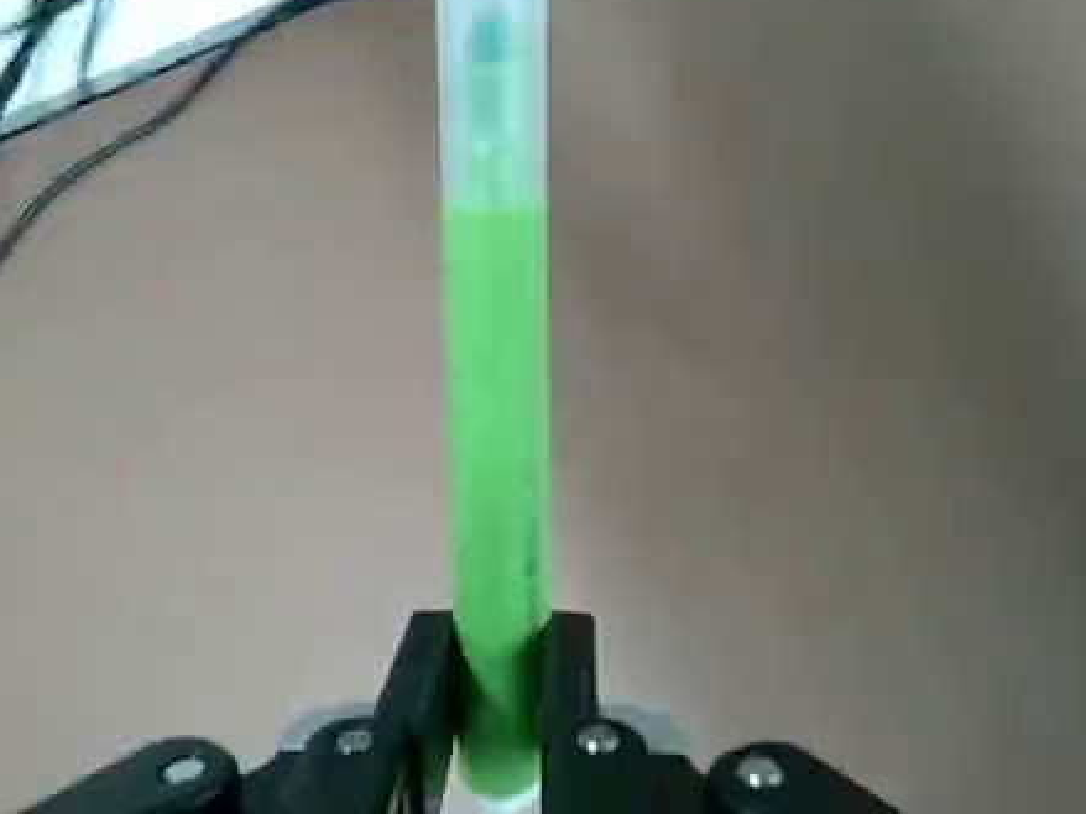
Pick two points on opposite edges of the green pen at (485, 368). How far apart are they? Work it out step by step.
Real size ~ 1.4 cm
Endpoints: (445, 368), (547, 368)
Size in pixels = 547 - 445 = 102 px
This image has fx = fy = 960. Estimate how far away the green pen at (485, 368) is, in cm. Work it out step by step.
Depth = focal length * real size / size in pixels = 960 * 1.4 / 102 = 13.2 cm
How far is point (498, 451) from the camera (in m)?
0.136
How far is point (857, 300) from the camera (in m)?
0.461
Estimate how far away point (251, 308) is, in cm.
47.3
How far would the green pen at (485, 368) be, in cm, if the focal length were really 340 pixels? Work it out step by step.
Depth = focal length * real size / size in pixels = 340 * 1.4 / 102 = 4.7 cm
